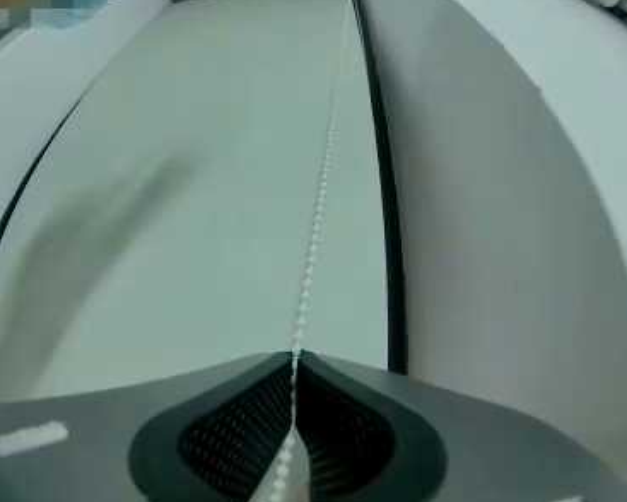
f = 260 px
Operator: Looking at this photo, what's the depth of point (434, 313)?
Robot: 19.8 cm
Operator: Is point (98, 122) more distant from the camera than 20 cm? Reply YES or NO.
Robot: YES
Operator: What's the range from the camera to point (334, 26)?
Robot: 49.2 cm
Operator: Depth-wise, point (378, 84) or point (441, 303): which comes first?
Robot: point (441, 303)
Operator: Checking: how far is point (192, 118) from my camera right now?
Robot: 35.6 cm
